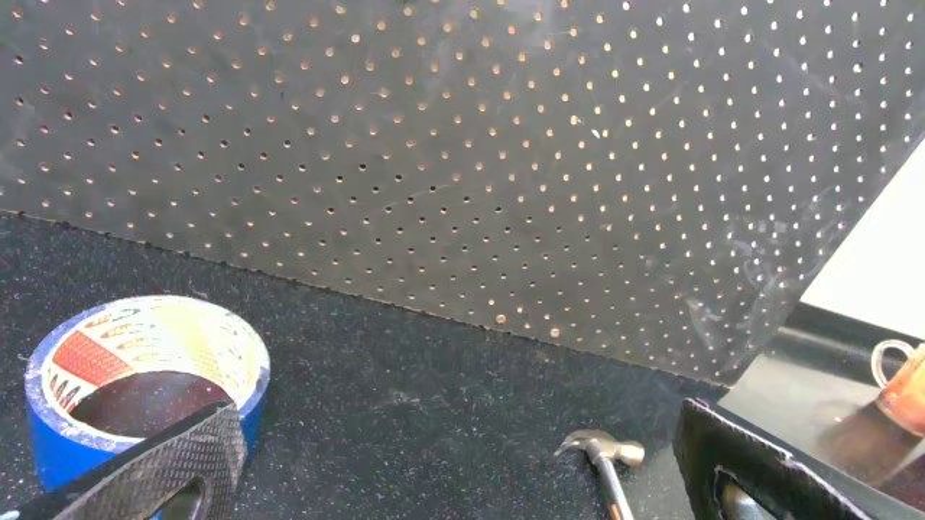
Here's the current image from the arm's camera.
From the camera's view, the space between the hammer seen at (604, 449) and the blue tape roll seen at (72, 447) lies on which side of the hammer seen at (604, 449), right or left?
Left.
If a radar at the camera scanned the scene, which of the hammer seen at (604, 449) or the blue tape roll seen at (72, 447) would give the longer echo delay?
The hammer.
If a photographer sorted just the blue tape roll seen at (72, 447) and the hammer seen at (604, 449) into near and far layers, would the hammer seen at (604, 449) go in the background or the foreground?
The background.
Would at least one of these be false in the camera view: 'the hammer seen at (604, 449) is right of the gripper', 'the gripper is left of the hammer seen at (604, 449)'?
No.
